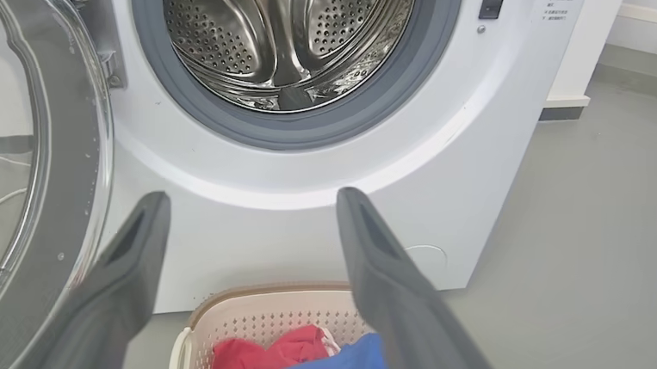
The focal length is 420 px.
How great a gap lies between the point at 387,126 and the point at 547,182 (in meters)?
0.69

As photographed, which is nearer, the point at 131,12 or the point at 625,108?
the point at 131,12

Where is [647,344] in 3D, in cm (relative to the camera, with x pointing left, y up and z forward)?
(-49.8, -25.2, 71.9)

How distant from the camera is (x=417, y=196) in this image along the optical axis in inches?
23.08

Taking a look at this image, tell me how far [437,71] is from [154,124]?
332 millimetres

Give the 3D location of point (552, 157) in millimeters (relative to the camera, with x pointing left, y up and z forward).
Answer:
(-568, 69, 1154)

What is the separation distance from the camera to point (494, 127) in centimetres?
54.2

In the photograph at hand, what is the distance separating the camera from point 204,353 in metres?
0.52

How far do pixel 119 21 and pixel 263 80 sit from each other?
455mm

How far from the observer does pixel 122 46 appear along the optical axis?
0.41m

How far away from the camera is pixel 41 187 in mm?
305

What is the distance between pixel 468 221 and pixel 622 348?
0.33 m

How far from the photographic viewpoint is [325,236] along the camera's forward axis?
1.955 feet

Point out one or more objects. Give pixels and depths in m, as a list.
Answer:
- cream laundry basket (184, 340): 0.467 m
- white washing machine (483, 133): 0.543 m
- washing machine door (60, 133): 0.298 m

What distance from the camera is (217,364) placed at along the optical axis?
539 mm

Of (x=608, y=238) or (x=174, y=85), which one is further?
(x=608, y=238)

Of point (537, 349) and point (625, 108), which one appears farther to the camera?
point (625, 108)

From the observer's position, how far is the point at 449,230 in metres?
0.64
